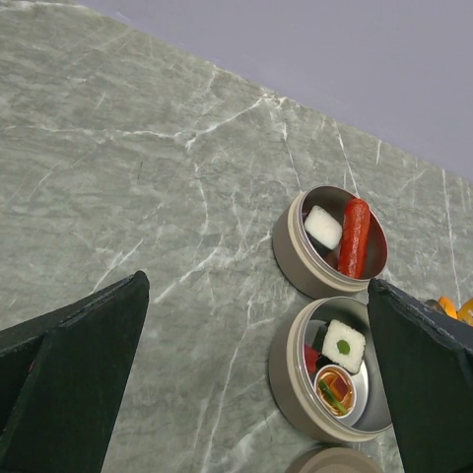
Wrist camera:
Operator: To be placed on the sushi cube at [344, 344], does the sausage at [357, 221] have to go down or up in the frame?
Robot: down
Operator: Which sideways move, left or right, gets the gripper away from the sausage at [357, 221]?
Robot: left
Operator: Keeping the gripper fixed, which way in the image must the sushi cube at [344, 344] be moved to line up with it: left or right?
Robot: left
